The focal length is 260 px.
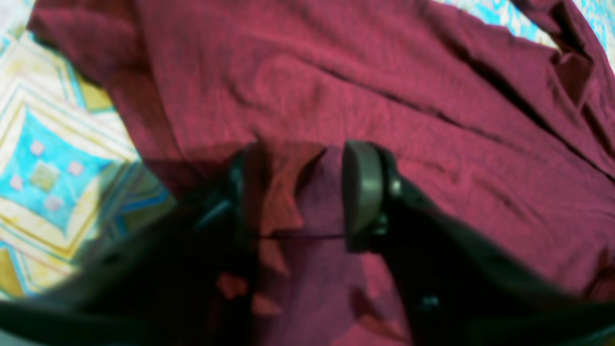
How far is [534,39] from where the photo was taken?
192 mm

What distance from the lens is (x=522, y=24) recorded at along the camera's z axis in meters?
0.19

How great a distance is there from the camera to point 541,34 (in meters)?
0.20
